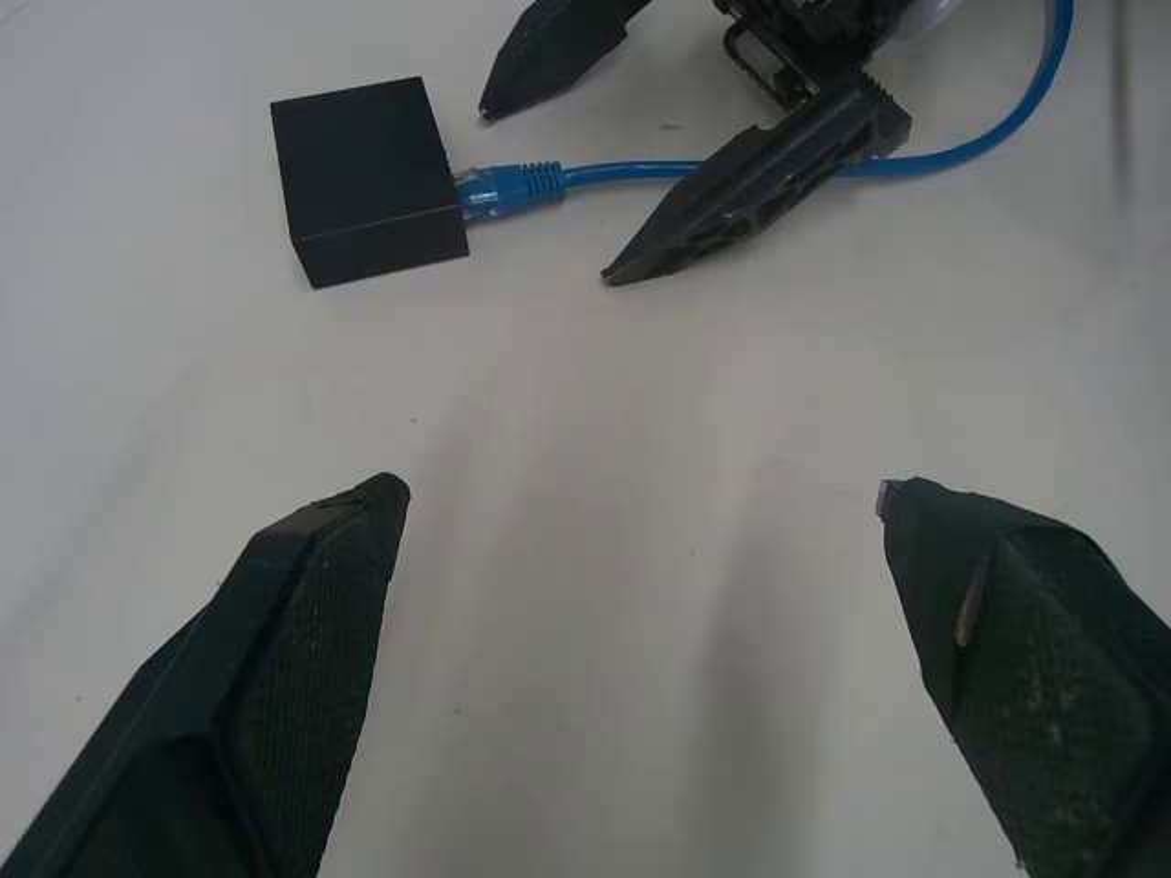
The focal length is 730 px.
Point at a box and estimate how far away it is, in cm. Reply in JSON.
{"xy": [365, 180], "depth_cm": 19.2}
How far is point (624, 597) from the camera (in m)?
0.156
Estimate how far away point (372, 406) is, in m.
0.178
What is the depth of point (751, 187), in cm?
18.1
